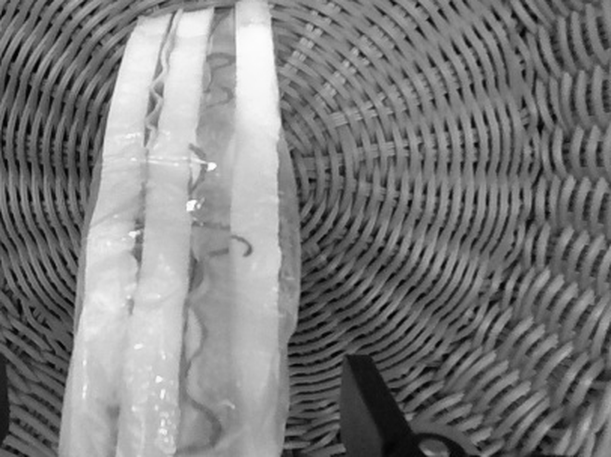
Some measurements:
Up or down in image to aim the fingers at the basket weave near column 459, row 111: Up.
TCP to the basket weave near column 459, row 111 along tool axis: 5.4 cm.
